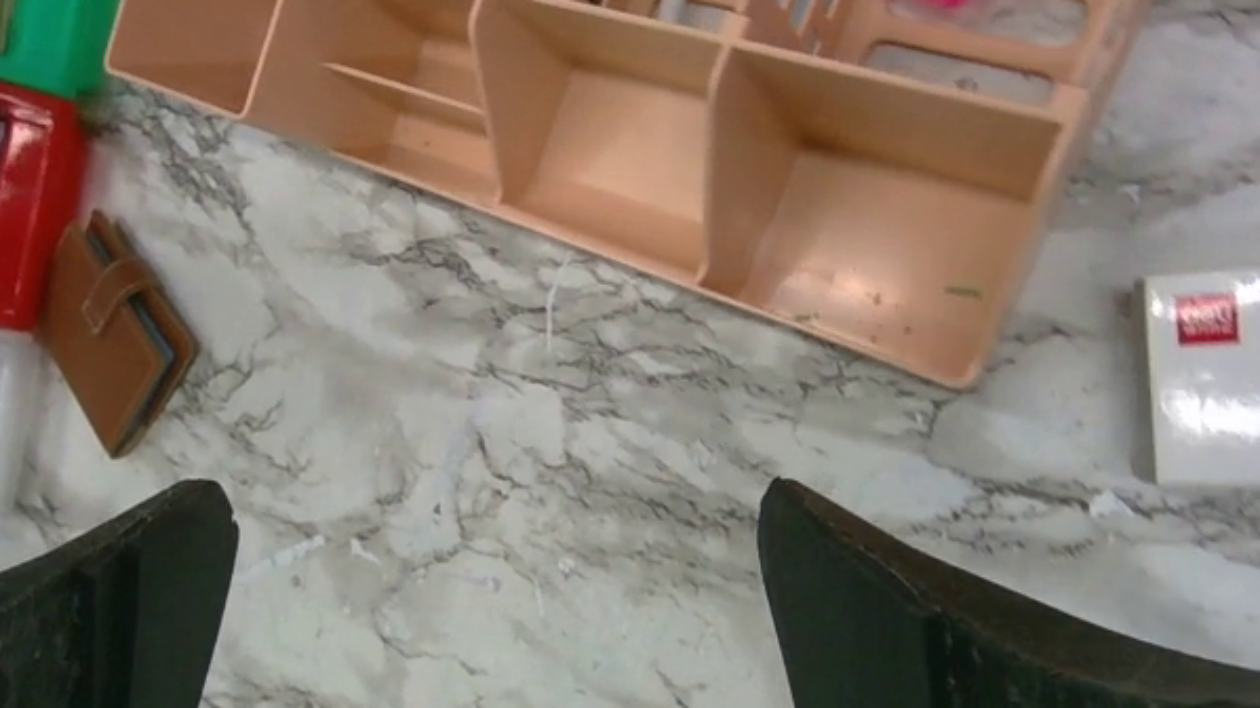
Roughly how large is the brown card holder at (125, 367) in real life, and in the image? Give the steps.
True span ≈ 10.4 cm
Edges: (60, 242), (159, 412)
Span in pixels = √((159 - 60)² + (412 - 242)²) = 197 px
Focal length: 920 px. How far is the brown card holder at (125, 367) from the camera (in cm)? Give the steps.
Depth = focal length · true span / span in pixels = 920 · 10.4 / 197 = 48.6 cm
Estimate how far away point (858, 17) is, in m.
0.298
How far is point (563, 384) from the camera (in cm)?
35.1
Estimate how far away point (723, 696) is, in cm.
31.7
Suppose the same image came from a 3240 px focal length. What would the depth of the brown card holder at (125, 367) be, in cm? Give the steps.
Depth = focal length · true span / span in pixels = 3240 · 10.4 / 197 = 171.0 cm
